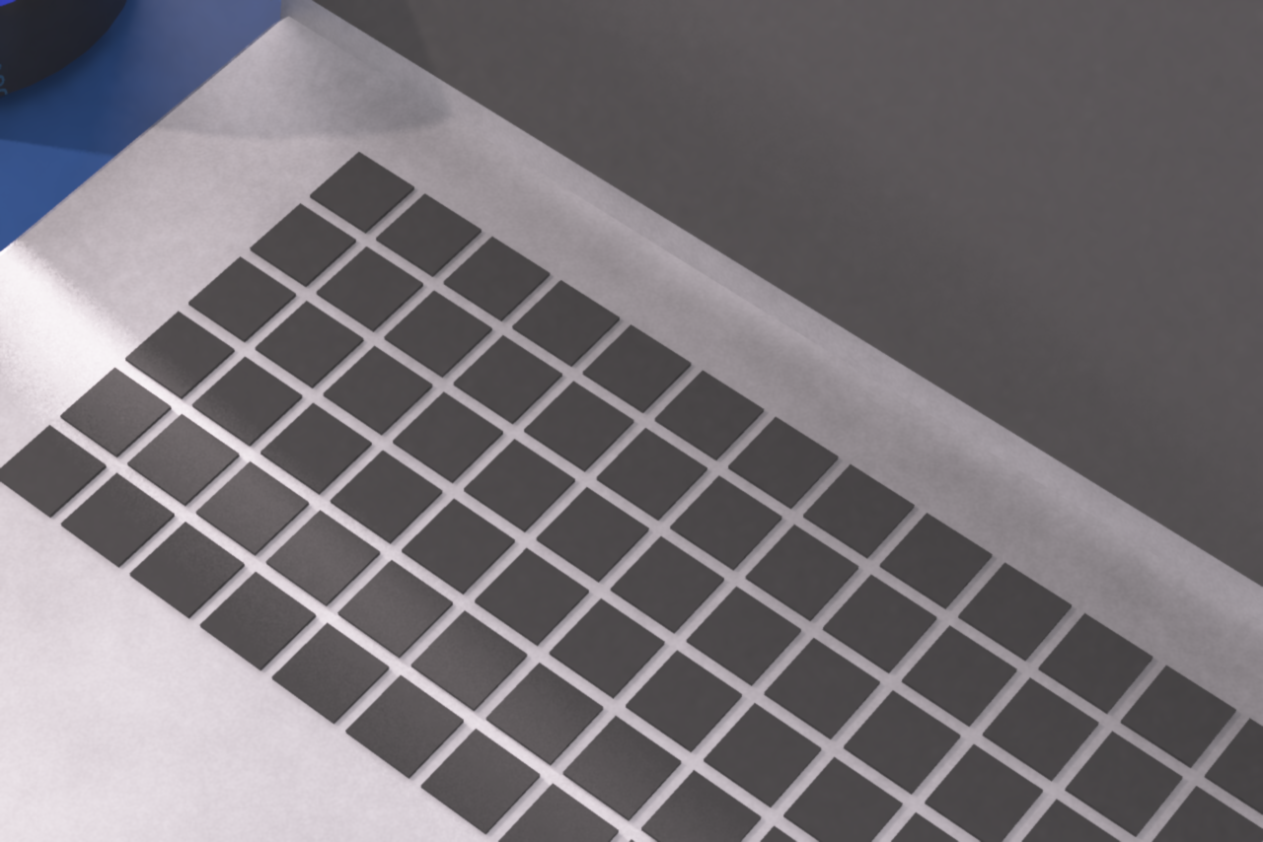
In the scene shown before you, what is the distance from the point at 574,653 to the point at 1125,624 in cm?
10.8

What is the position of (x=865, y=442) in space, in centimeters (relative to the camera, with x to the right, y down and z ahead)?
(4.8, 0.4, 63.8)

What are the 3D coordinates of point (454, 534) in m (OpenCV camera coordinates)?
(-0.035, 0.023, 0.622)

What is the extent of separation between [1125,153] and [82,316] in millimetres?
223

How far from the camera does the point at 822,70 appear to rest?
61.0cm

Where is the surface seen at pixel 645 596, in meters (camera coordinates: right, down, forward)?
(0.003, 0.035, 0.614)

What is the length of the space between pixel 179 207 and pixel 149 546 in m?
0.09

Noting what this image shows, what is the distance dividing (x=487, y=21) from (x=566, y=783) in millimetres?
171

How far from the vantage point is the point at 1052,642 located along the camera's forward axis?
2.001 ft

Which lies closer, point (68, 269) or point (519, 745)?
point (519, 745)

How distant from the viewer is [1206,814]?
0.59 meters

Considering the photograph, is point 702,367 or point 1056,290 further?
point 702,367

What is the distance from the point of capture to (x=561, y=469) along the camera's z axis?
2.077ft

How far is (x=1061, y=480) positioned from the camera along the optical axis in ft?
2.06

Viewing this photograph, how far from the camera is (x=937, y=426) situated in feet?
2.10

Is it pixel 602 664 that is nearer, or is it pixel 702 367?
pixel 602 664

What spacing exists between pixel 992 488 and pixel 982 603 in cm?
2.9

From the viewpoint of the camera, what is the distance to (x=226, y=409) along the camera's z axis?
2.100 ft

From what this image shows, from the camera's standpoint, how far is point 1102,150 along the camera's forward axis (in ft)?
1.89

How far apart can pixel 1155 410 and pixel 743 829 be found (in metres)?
0.11

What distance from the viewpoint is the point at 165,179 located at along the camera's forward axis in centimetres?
67.8
